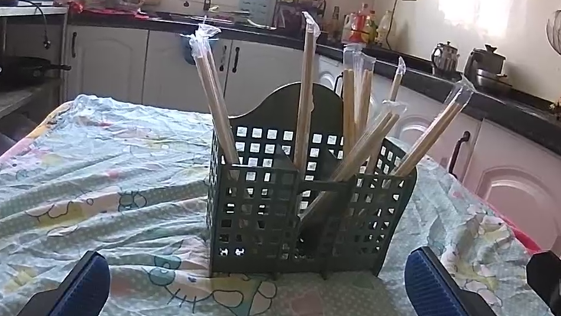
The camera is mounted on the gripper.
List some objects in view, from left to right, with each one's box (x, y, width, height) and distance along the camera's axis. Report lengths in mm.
1. green plastic basket: [207, 83, 209, 192]; 286 mm
2. wrapped wooden chopsticks: [293, 11, 27, 163]; 275 mm
3. wrapped wooden chopsticks: [301, 101, 105, 127]; 258 mm
4. wrapped wooden chopsticks: [393, 78, 81, 99]; 264 mm

